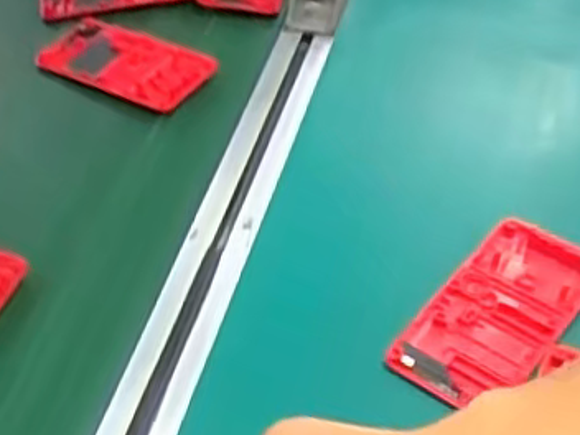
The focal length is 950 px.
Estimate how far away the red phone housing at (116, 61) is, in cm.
65.2
